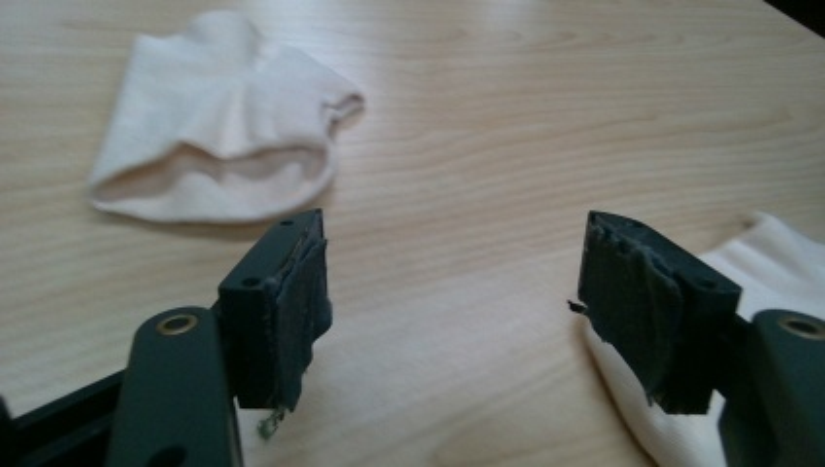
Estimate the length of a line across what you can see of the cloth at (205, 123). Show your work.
True size ≈ 8.4 cm
Edge pixels: (119, 94), (335, 167)
Size in the image = √((335 − 119)² + (167 − 94)²) = 228 px
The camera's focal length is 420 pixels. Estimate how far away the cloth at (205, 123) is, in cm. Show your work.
Depth = focal length × true size / size in the image = 420 × 8.4 / 228 = 15.5 cm
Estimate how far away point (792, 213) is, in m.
0.227
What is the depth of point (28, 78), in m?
0.169
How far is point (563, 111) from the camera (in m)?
0.239
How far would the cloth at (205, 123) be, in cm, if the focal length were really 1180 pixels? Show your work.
Depth = focal length × true size / size in the image = 1180 × 8.4 / 228 = 43.5 cm
